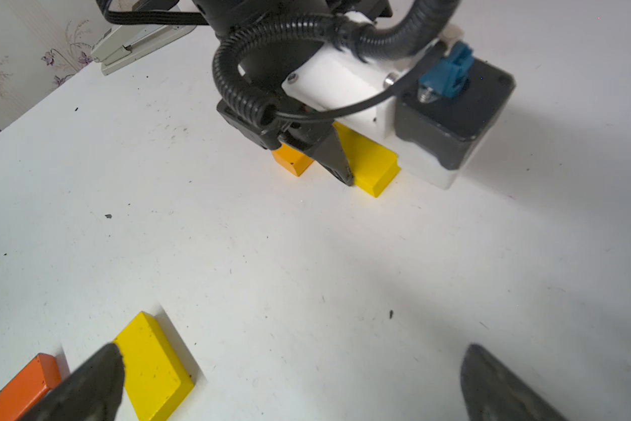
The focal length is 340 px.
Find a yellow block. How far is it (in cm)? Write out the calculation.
Location: (159, 384)
Opposite edges: (123, 330), (172, 412)
Apparent span = √((172 - 123)² + (412 - 330)²) = 96 px
True span ≈ 6.0 cm
Depth = focal length · true span / apparent span = 340 · 6.0 / 96 = 21.2 cm
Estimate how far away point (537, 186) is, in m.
0.21
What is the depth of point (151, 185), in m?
0.32
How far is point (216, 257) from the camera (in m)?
0.26
